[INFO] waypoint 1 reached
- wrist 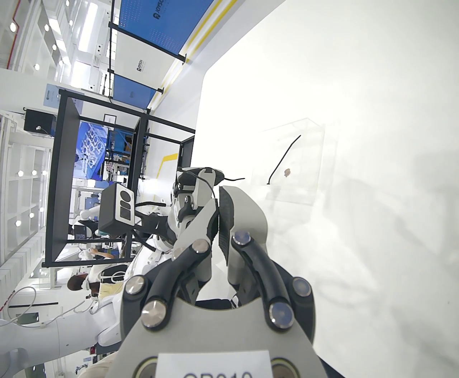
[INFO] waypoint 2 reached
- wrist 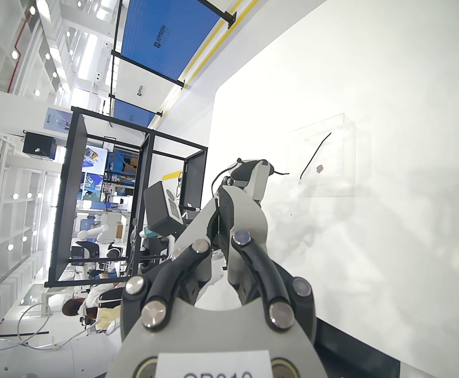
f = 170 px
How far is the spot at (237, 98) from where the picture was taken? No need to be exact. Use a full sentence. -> Measured from the camera, the spot at (237, 98) is 55 centimetres away.
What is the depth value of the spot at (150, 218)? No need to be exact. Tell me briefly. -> The spot at (150, 218) sits 22 centimetres from the camera.
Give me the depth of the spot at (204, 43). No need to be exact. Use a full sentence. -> Seen from the camera, the spot at (204, 43) lies at a depth of 257 centimetres.
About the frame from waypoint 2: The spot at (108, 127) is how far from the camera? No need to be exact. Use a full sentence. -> From where the picture was taken, the spot at (108, 127) is about 379 centimetres away.
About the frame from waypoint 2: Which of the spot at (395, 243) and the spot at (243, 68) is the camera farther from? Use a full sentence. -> Comparing the spot at (243, 68) and the spot at (395, 243), the more distant object is the spot at (243, 68).
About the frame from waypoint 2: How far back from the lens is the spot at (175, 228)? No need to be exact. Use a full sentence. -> The distance from the camera to the spot at (175, 228) comes out to 22 centimetres.
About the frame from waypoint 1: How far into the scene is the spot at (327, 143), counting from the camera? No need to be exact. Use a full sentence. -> The camera sees the spot at (327, 143) at a depth of 24 centimetres.
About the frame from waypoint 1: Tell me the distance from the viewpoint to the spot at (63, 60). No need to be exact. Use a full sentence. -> The distance between the lens and the spot at (63, 60) is 369 centimetres.
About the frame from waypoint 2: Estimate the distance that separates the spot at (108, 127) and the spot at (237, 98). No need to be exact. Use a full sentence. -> The direct distance between the spot at (108, 127) and the spot at (237, 98) works out to 427 centimetres.
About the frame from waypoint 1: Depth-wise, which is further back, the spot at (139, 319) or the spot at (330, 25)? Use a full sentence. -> Of the spot at (139, 319) and the spot at (330, 25), the one with the larger depth is the spot at (330, 25).
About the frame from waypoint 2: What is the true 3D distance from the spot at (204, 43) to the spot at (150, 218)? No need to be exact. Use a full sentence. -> The vector from the spot at (204, 43) to the spot at (150, 218) has a length of 337 centimetres.
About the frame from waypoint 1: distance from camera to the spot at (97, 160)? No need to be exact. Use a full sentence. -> The distance from the camera to the spot at (97, 160) is 343 centimetres.
